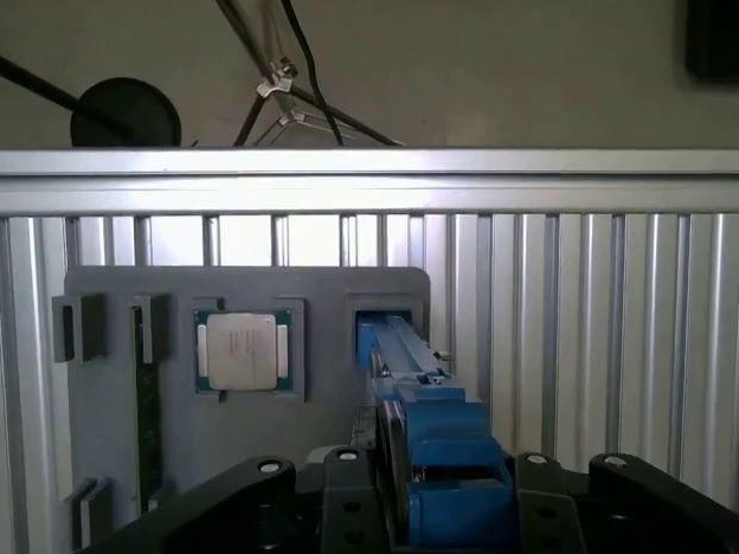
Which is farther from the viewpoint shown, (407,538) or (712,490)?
(712,490)

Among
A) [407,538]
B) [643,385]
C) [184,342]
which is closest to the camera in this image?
[407,538]

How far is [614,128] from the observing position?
108.9 cm

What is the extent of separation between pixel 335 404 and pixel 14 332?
193 millimetres

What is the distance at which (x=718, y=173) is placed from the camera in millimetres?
274

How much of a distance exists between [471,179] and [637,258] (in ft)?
0.365

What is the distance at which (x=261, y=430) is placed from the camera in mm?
267

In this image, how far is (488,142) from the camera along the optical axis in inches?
42.60

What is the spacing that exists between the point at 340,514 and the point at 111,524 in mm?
256

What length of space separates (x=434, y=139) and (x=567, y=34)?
0.399 meters

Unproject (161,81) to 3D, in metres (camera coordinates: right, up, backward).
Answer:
(-0.475, 0.448, -1.055)

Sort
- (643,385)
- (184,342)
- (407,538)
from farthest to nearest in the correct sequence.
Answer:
1. (643,385)
2. (184,342)
3. (407,538)

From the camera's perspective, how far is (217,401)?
26.1cm

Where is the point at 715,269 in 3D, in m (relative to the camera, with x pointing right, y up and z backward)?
(0.210, 0.005, -0.277)

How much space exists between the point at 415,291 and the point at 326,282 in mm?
51

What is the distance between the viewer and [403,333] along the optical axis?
7.35 inches

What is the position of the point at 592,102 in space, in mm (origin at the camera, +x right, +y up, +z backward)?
(527, 413, -1084)

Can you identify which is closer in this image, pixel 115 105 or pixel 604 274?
pixel 604 274

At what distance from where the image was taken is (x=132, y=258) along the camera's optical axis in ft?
0.874

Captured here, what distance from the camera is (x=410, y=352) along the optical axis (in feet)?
0.523

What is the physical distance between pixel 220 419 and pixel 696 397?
287mm

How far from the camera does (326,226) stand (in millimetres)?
269
